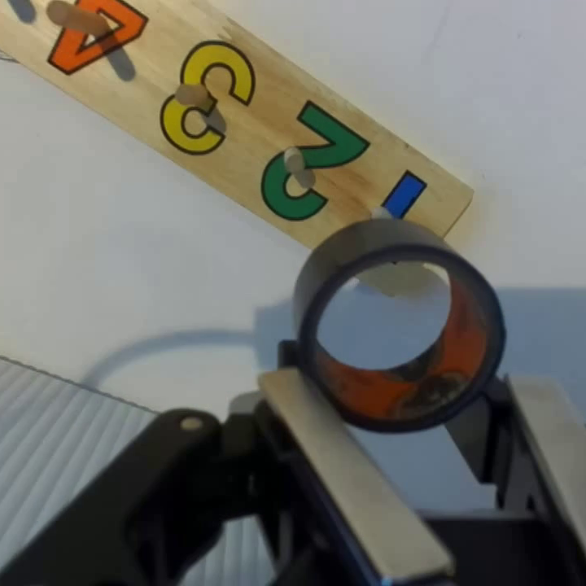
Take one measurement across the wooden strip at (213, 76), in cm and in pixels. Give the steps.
Real size ~ 5.3 cm
Endpoints: (164, 154), (244, 30)
Size in the image = sqrt((244 - 164)**2 + (154 - 30)**2) = 148 px
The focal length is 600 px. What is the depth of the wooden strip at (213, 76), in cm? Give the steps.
Distance = focal length * real size / size in the image = 600 * 5.3 / 148 = 21.5 cm
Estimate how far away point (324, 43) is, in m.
0.219
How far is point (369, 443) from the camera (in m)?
0.282
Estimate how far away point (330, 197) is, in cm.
22.8
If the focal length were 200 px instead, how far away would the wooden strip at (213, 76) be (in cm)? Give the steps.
Distance = focal length * real size / size in the image = 200 * 5.3 / 148 = 7.2 cm
